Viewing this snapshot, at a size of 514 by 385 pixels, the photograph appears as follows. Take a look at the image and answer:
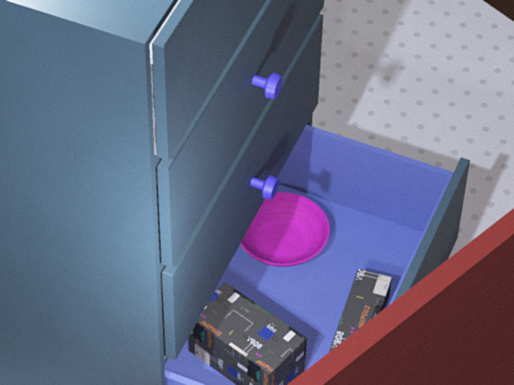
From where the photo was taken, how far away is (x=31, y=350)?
6.590ft

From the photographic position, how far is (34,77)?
1.639m

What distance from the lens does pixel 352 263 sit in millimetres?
2224

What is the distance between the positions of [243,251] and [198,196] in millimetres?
433

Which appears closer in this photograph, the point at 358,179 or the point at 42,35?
the point at 42,35

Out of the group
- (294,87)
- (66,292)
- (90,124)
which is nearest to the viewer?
(90,124)

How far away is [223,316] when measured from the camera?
208.0cm

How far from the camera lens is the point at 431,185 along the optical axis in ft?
7.172

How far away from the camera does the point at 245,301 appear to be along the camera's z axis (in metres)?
2.095

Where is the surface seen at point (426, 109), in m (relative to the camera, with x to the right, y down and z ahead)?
(0.230, -0.113, 2.413)

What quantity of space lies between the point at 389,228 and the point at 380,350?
75.4 cm

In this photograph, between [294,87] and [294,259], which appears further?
[294,259]

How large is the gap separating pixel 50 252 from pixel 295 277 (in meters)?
0.452

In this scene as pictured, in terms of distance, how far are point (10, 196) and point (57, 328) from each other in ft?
0.699

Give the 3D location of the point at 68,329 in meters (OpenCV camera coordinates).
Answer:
(-0.207, 0.150, 1.941)

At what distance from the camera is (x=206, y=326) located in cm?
207.1

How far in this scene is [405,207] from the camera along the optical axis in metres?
2.236

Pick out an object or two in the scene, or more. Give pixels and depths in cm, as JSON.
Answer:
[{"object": "bowl", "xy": [287, 231], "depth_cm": 225.1}]
